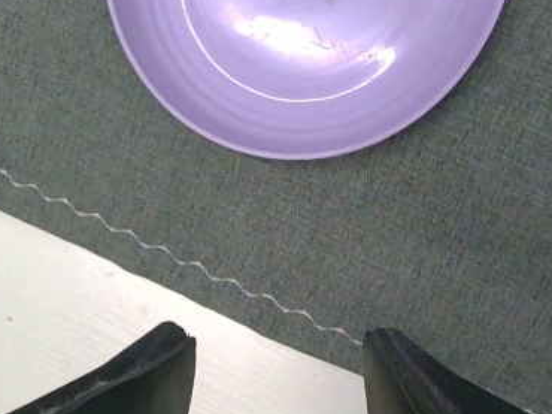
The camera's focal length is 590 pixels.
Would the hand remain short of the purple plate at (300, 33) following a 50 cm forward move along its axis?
No.
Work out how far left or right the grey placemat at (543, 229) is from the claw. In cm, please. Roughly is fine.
right: 13
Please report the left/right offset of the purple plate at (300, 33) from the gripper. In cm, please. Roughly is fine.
right: 1
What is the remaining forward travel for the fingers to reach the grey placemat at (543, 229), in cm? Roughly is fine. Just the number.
12
